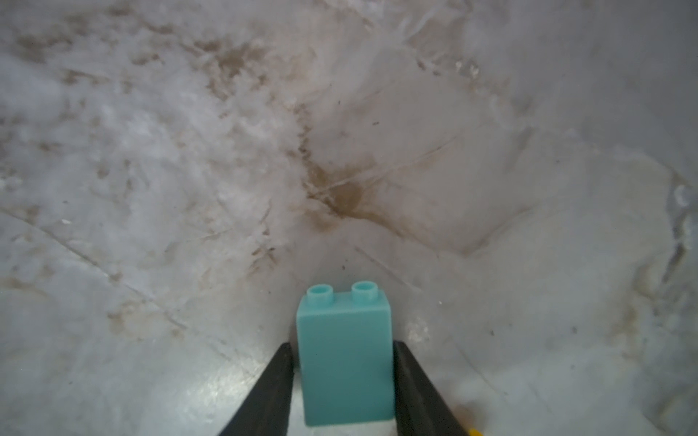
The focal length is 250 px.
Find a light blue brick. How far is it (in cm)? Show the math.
Pixel: (343, 321)
Opposite edges: (299, 356), (392, 349)
Size in pixels = sqrt((392 - 299)**2 + (356 - 349)**2) = 93 px
Physical size ~ 3.1 cm
Distance = focal length * physical size / size in pixels = 250 * 3.1 / 93 = 8.3 cm
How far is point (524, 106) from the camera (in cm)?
9.1
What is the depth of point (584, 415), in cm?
10.3
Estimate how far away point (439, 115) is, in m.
0.091
